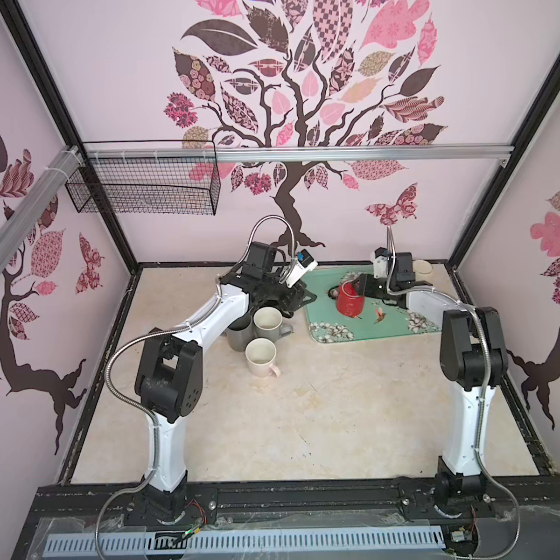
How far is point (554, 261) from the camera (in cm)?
83.7
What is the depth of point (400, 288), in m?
0.819
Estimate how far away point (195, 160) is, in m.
0.933
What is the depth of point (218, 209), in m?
0.921
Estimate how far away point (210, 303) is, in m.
0.619
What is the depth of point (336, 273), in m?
1.208
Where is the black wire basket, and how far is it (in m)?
(190, 184), 0.813 m
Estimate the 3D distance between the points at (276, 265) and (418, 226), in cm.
66.3
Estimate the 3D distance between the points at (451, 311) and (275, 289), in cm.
37.1
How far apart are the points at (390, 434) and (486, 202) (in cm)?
76.5
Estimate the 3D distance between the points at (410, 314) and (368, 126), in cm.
57.4
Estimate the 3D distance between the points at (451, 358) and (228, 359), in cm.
60.6
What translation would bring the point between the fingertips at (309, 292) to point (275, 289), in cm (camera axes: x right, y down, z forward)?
-8.9, -0.7, -11.1
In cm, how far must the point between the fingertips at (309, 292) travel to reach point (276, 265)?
16.9
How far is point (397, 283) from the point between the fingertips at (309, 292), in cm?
22.3
